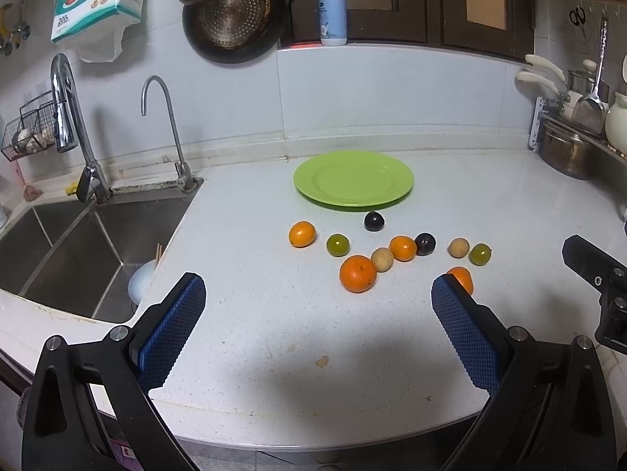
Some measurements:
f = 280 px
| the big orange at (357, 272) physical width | 40 millimetres |
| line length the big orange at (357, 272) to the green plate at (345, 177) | 268 millimetres |
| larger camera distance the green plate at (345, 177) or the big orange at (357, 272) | The green plate |
